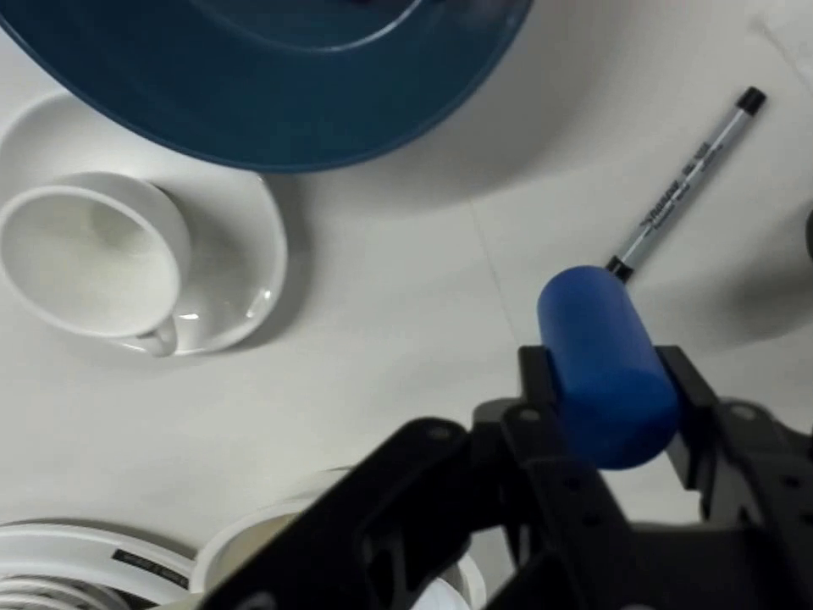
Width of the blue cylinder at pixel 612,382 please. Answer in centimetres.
2.6 centimetres.
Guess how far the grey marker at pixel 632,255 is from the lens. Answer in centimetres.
28.3 centimetres.
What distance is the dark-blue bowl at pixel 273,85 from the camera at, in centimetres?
22.6 centimetres.
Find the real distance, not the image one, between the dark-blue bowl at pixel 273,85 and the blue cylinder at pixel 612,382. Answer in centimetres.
16.8 centimetres.
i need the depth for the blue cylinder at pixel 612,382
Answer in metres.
0.140 metres.
